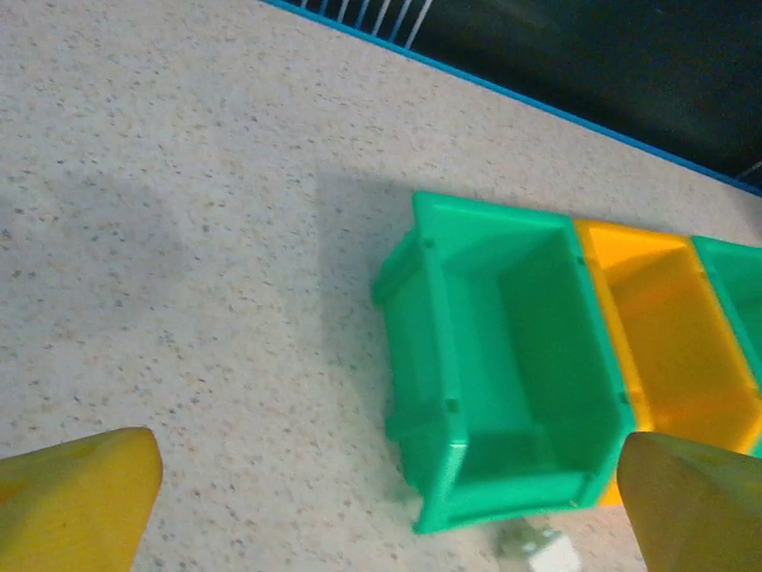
So is the green plastic bin at pixel (512, 420) closer to the fingertips, or the yellow bin at pixel (692, 386)? The green plastic bin
